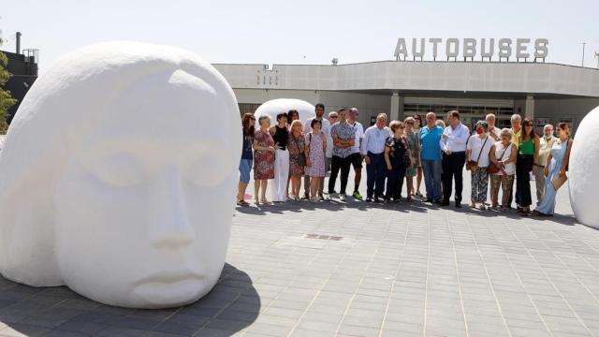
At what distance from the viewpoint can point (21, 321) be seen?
4.23 m

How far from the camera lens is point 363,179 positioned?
16.7 m

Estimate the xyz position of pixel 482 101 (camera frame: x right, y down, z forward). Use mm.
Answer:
(12772, -4671, 39219)

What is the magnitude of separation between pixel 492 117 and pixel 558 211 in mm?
2354

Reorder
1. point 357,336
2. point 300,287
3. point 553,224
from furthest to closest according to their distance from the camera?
point 553,224 → point 300,287 → point 357,336

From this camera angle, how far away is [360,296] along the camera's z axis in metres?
5.24

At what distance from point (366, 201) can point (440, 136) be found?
198 centimetres

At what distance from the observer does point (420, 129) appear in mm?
11914

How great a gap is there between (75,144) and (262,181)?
6210mm

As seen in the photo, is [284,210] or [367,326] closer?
[367,326]

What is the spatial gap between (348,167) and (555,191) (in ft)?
12.9

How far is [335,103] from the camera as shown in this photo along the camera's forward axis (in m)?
39.2

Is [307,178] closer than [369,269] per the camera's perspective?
No

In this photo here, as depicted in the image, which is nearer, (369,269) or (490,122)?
(369,269)

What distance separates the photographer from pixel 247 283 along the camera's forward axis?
5508 millimetres

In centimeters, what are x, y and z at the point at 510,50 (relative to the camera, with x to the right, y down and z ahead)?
(1255, -704, 3341)

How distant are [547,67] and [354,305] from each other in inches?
1259

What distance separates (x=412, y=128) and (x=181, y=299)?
8.14 meters

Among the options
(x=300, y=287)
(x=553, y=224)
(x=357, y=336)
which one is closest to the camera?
(x=357, y=336)

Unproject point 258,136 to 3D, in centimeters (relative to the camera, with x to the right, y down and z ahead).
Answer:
(-75, -59, 1030)

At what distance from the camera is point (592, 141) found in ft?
30.9

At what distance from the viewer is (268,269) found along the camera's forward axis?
6078mm

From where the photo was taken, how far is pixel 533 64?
3294 cm
